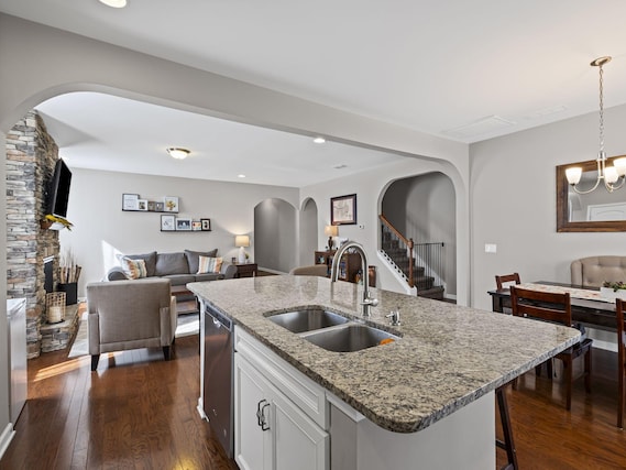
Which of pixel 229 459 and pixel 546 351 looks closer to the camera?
pixel 546 351

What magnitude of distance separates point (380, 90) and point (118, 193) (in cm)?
612

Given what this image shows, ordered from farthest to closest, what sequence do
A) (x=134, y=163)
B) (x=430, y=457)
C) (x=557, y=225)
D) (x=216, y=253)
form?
(x=216, y=253) > (x=134, y=163) > (x=557, y=225) > (x=430, y=457)

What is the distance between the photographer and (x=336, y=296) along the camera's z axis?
209cm

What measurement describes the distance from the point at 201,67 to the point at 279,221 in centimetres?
802

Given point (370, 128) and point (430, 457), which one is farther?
point (370, 128)

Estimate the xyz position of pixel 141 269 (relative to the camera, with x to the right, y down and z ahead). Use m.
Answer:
(-3.21, 0.64, 6.25)

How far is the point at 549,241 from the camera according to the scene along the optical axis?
378cm

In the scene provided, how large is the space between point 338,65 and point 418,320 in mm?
2041

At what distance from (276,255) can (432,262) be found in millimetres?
5279

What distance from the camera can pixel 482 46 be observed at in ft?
7.47

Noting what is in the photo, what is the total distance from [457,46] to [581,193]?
2.50m

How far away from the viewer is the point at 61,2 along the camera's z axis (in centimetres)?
192

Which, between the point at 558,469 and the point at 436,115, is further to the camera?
the point at 436,115

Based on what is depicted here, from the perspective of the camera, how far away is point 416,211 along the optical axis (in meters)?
7.29

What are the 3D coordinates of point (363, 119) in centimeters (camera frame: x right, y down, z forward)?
(56, -127, 356)

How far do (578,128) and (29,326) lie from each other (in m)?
6.39

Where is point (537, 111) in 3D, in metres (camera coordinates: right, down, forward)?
(2.43, -1.33, 3.44)

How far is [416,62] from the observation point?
8.17ft

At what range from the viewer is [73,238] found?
6.53 meters

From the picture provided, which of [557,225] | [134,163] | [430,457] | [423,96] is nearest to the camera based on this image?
[430,457]

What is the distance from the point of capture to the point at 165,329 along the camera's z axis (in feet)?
11.3

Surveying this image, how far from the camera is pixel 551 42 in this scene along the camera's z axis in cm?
221
